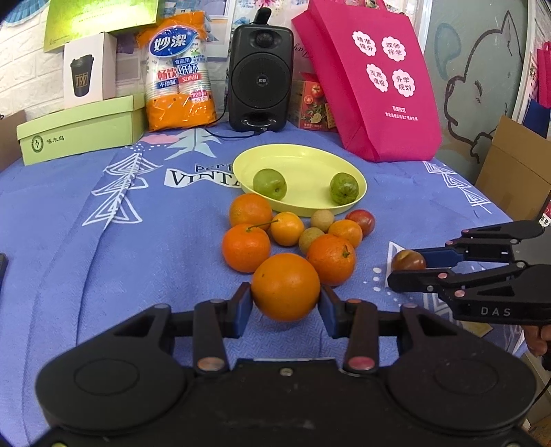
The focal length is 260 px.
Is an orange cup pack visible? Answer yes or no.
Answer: yes
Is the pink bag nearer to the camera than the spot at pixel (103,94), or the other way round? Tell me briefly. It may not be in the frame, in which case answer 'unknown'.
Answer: The spot at pixel (103,94), by the look of it.
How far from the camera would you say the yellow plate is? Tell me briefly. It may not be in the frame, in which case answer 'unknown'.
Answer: 16.7 inches from the camera.
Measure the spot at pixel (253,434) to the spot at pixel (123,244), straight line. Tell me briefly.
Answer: roughly 9.6 inches
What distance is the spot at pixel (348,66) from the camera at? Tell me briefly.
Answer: 17.1 inches or so.
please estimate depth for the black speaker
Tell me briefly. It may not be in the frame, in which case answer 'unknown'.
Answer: Around 17.8 inches.
